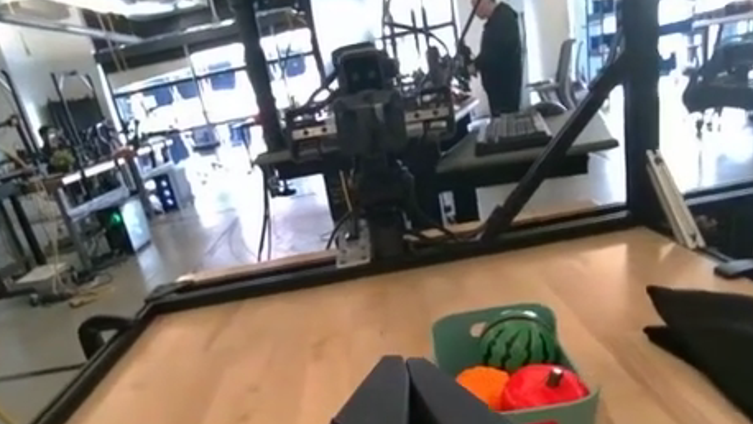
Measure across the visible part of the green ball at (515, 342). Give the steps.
Real size ≈ 5.7 cm
Endpoints: (481, 350), (553, 334)
Size in pixels = √((553 − 481)² + (350 − 334)²) = 74 px
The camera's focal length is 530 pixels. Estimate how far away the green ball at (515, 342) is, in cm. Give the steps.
Distance from the camera = focal length × real size ÷ size in pixels = 530 × 5.7 ÷ 74 = 40.8 cm
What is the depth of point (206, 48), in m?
4.409
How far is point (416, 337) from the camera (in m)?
0.553
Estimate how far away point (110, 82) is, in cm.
441.8
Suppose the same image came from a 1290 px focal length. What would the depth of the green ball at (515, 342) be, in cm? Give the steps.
Distance from the camera = focal length × real size ÷ size in pixels = 1290 × 5.7 ÷ 74 = 99.4 cm
